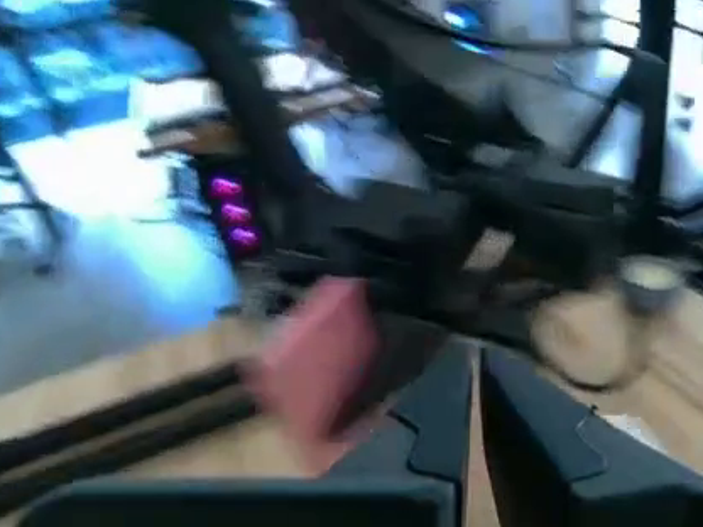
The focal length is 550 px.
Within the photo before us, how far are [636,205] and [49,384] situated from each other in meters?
0.685

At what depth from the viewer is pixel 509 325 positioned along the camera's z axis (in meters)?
0.280

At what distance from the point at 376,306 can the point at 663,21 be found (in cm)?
39.4

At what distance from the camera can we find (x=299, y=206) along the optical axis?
0.455m

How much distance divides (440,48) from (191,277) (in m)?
2.322

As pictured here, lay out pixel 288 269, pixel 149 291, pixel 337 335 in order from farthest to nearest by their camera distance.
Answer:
pixel 149 291
pixel 288 269
pixel 337 335

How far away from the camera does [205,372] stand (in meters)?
0.596

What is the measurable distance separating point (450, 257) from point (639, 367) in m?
0.267

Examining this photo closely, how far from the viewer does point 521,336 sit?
278 mm

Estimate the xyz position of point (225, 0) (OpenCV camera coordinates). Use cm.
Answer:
(-8.5, -18.1, 39.7)

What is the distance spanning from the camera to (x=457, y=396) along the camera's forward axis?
3.05 inches

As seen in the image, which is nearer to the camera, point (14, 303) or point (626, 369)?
point (626, 369)

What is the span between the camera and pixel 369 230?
298 millimetres

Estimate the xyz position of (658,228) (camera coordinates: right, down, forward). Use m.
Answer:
(0.335, -0.039, 0.559)

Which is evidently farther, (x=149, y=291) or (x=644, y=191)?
(x=149, y=291)

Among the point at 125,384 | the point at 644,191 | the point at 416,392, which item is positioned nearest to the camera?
the point at 416,392

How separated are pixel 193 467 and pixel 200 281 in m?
2.046

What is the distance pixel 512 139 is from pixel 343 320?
0.162m

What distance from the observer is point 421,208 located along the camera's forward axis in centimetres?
29.1

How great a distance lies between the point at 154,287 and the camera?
2.530m

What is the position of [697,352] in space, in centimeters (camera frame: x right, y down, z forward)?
(31.1, 8.0, 45.3)

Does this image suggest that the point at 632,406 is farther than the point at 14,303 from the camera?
No

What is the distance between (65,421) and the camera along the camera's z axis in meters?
0.584
